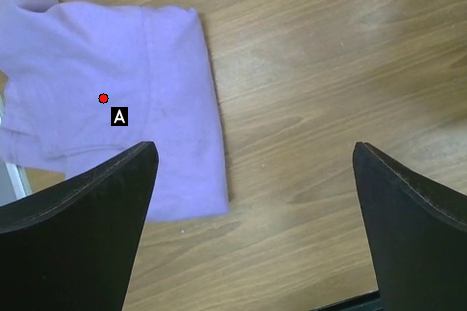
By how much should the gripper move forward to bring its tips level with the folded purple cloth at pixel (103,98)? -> 13.5 cm
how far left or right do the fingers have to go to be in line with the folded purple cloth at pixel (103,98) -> left by 14.0 cm
